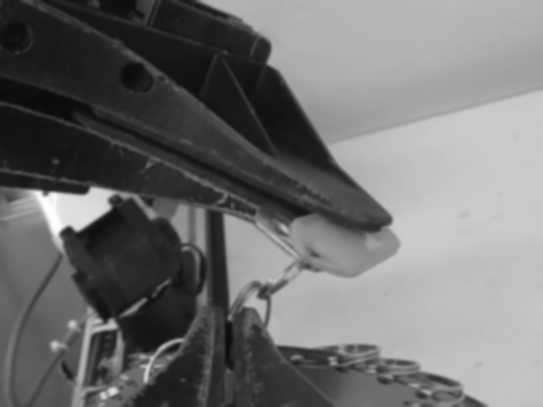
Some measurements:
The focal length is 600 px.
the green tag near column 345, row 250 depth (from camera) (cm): 16.2
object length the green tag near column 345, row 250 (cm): 2.9
